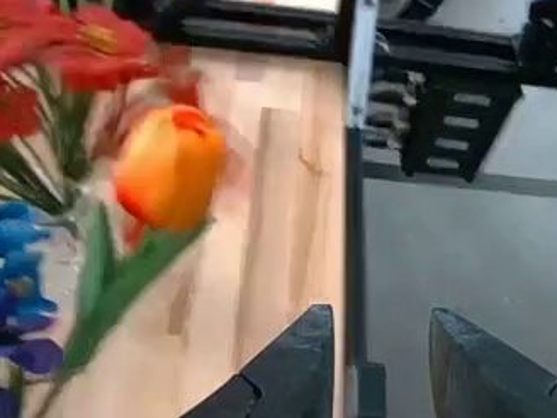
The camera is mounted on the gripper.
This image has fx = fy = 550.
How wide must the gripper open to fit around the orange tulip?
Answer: 3.2 cm
